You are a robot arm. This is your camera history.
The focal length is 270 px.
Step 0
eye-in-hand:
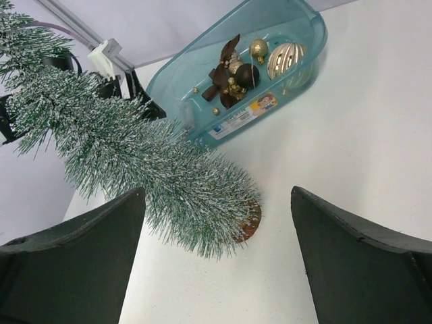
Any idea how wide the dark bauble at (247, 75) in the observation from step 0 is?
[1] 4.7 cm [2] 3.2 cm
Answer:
1
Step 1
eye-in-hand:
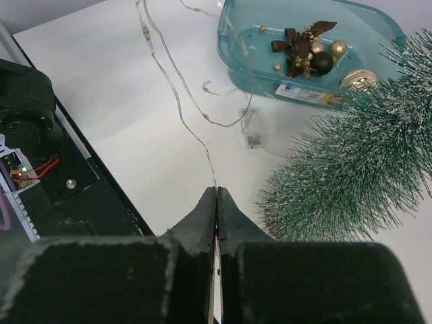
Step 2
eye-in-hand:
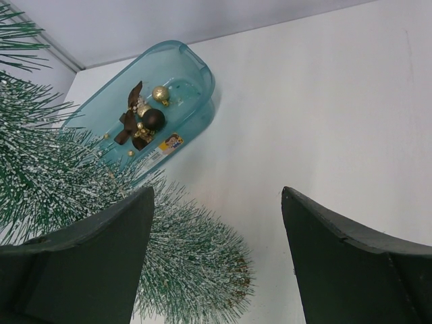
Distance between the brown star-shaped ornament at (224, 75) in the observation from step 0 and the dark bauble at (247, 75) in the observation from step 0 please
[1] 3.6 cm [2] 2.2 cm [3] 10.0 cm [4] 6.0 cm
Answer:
4
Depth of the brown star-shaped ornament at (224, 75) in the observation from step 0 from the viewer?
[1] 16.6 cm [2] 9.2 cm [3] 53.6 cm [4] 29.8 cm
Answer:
3
